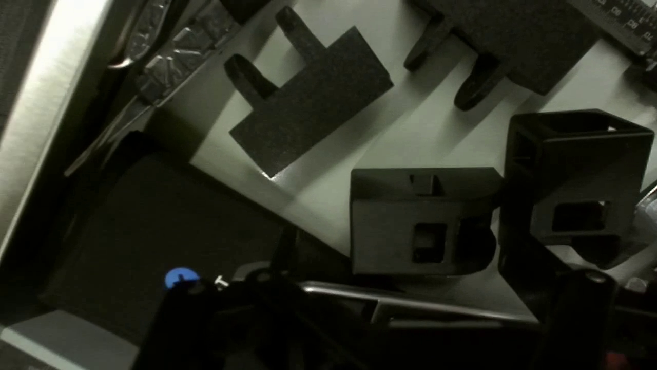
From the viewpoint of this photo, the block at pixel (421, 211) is 182 mm away.
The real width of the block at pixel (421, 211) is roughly 71 mm.
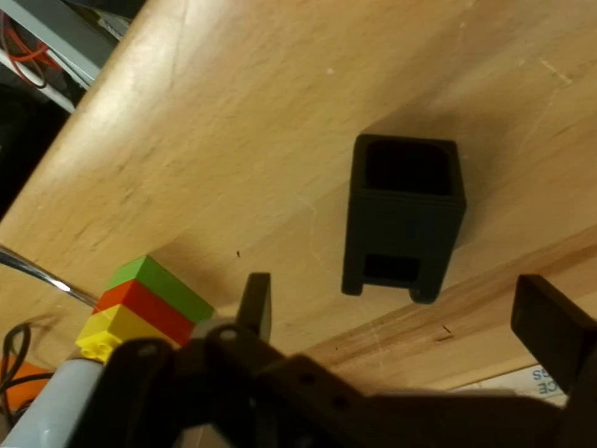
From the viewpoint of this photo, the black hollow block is 173 mm away.
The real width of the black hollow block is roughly 43 mm.
